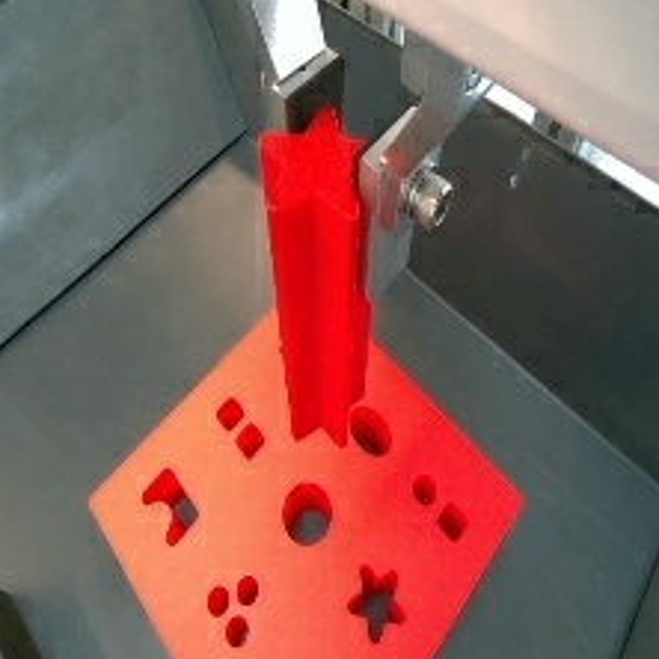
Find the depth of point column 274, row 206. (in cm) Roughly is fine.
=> 13 cm
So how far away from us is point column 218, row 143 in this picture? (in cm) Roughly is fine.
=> 56 cm
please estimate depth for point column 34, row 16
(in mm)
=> 420 mm
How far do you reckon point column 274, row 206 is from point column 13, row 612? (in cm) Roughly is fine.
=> 36 cm
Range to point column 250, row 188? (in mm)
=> 542 mm
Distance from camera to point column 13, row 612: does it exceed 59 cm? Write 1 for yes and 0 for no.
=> 0
